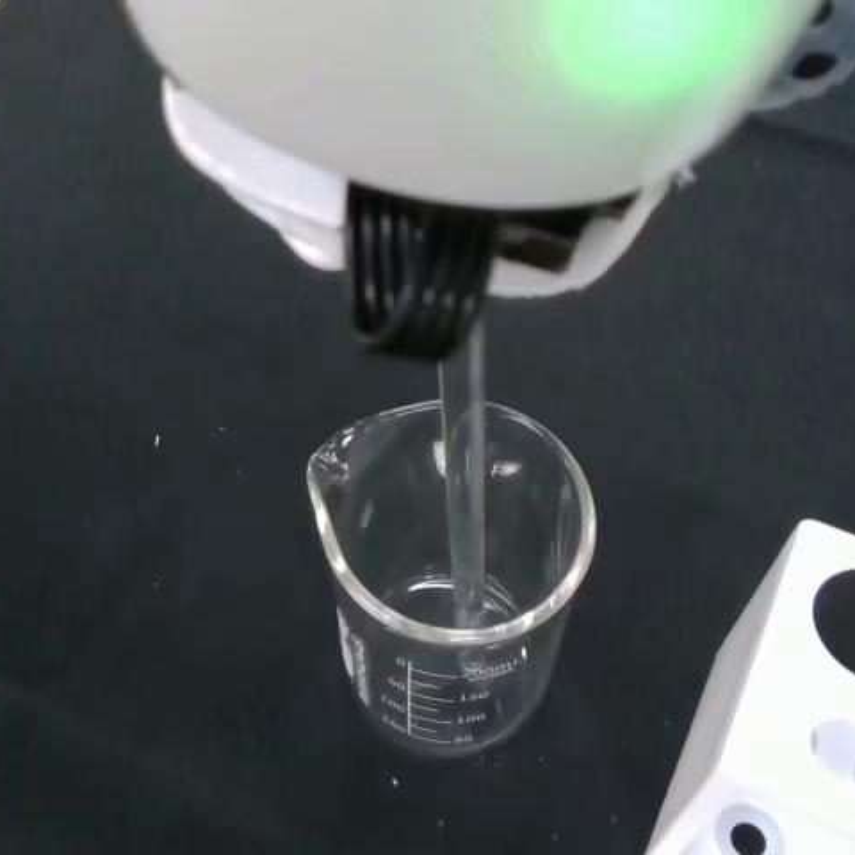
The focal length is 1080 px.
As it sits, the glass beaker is 99 millimeters tall.
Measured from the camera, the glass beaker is 279 millimeters away.
